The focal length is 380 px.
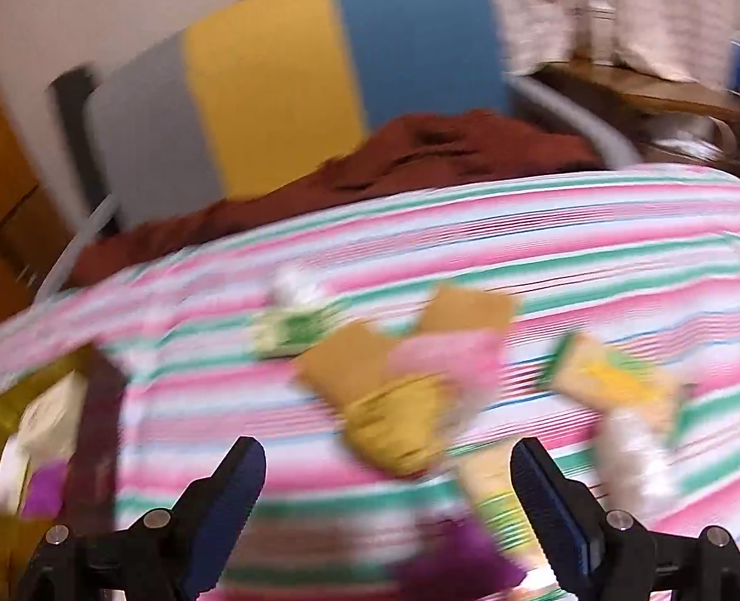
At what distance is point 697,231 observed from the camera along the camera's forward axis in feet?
1.015

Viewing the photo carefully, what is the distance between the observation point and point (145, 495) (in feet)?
0.753

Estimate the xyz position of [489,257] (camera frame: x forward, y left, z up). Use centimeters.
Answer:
(34.2, -11.0, 4.1)

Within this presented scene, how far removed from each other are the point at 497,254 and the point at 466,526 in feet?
0.823

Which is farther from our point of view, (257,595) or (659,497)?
(257,595)

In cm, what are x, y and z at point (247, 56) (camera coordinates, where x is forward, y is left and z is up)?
(75.1, 29.7, 59.2)

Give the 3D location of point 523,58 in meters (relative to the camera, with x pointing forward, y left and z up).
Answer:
(0.881, -0.429, 0.715)

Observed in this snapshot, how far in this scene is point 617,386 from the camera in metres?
0.205

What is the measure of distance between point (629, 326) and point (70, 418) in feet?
1.583

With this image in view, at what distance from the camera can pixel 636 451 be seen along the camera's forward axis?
160 mm

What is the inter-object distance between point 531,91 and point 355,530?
2.937ft

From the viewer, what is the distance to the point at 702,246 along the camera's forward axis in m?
0.293

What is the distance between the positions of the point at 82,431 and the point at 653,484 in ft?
1.291

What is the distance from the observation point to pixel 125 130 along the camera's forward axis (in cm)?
82.2

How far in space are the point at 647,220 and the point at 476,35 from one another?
2.271 ft

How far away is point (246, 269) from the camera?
1.327ft

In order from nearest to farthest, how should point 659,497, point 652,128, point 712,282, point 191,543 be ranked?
point 191,543 < point 659,497 < point 712,282 < point 652,128

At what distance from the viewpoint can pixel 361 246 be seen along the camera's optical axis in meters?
0.390

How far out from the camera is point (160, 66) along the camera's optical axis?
74.8 centimetres

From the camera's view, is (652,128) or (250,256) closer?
(250,256)

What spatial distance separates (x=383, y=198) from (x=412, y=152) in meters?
0.148

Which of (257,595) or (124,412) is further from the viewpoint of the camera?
(124,412)

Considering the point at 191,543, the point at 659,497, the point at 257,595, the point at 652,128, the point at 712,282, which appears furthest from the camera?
the point at 652,128
